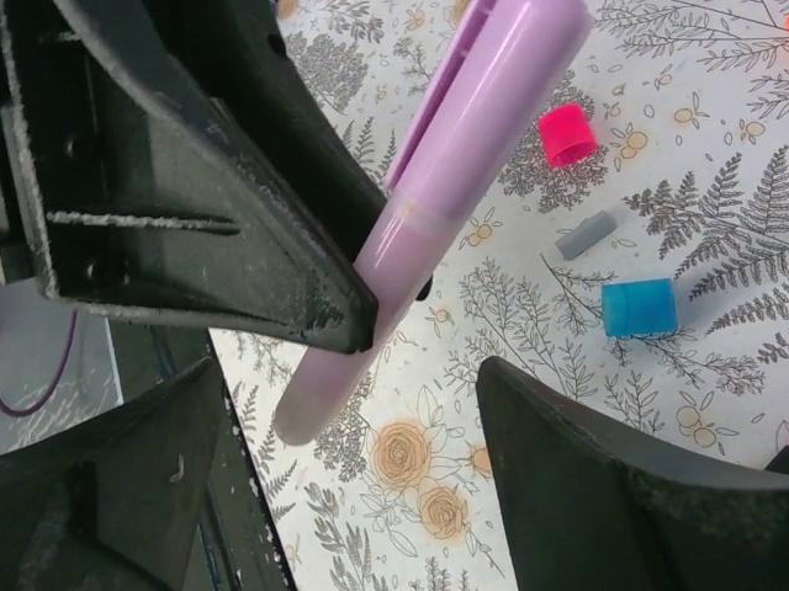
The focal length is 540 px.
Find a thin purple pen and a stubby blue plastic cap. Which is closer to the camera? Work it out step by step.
Thin purple pen: at (519, 37), depth ≈ 8.3 cm
Stubby blue plastic cap: at (636, 302), depth ≈ 25.4 cm
Compare the depths: 8.3 < 25.4
Closer: thin purple pen
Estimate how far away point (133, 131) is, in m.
0.121
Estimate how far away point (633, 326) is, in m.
0.254
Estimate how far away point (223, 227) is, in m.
0.115
